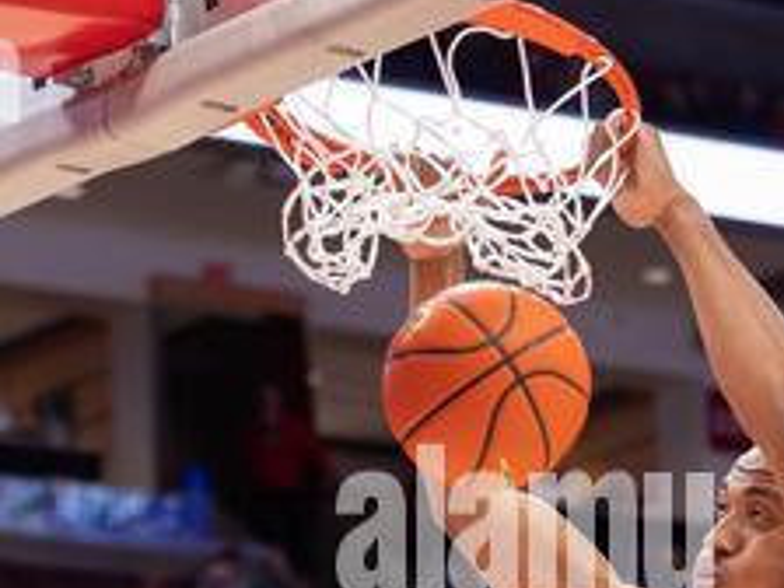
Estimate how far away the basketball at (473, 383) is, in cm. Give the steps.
Edges: (381, 386), (592, 386)
Physical span ≈ 29.1 cm
Span in pixels = 592 − 381 = 211 px
Focal length ≈ 3430 px
Distance from the camera = focal length × physical span ÷ span in pixels = 3430 × 29.1 ÷ 211 = 473.0 cm
